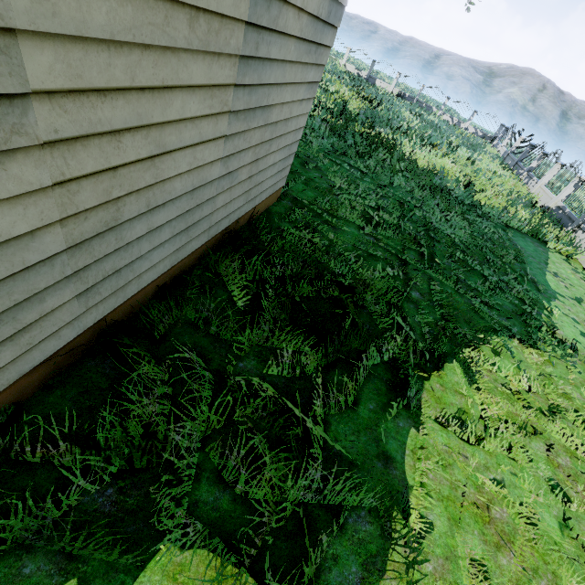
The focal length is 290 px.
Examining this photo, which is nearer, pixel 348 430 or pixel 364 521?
pixel 364 521

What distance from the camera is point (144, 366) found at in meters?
3.12

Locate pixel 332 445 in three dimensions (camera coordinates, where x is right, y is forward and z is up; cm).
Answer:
(44, 322, -169)

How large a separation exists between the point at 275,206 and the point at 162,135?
13.8 feet

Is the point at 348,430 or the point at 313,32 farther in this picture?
the point at 313,32

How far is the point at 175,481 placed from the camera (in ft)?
7.83

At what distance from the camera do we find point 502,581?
2867 millimetres

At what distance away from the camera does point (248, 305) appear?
4.07 metres

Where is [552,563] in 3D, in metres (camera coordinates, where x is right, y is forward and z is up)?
(2.81, 3.16, -2.93)

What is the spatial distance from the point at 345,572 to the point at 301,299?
3.18m

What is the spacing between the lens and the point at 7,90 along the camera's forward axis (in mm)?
1364

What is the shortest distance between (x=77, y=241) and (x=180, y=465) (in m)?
1.98

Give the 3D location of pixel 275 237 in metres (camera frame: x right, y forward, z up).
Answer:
(-0.30, 5.24, 0.99)

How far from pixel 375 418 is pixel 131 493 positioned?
2665 millimetres

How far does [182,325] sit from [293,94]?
3.77 metres

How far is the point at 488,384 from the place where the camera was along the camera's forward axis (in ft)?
15.2

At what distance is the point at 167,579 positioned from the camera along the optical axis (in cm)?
213

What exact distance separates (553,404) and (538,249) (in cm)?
869

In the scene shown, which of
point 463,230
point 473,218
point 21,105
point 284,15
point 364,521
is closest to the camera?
point 21,105

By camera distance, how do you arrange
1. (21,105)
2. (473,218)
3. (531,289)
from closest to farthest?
(21,105), (531,289), (473,218)

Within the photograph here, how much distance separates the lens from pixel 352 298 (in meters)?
5.16

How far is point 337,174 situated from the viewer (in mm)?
9258

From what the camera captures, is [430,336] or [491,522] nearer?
[491,522]
